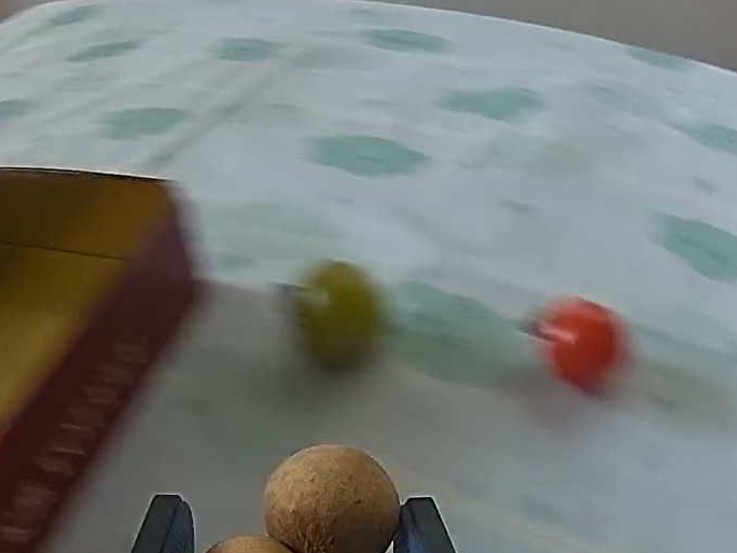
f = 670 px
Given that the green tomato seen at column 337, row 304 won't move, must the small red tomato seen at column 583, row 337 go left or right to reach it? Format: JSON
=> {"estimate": "left"}
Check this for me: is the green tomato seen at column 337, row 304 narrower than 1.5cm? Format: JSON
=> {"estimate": false}
